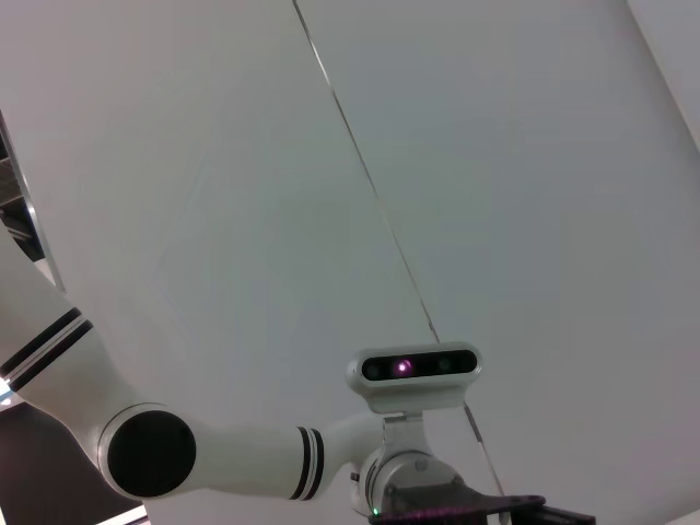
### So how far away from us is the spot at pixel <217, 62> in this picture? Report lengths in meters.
around 0.794 m

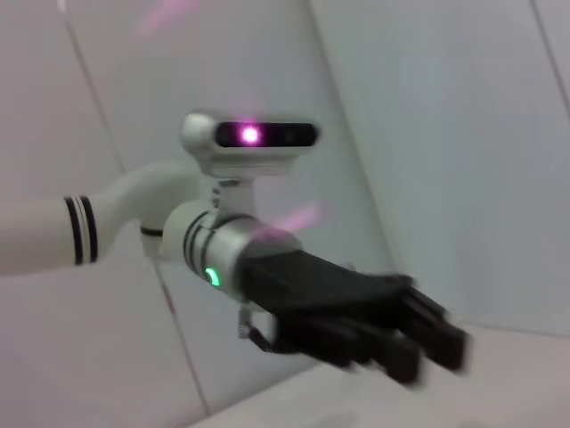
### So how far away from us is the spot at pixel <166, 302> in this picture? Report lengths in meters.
around 0.783 m

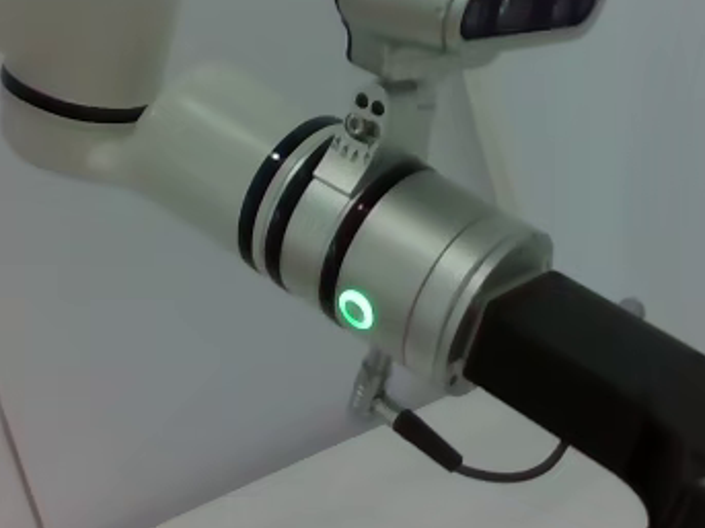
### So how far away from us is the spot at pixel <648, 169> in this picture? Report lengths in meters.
around 0.741 m

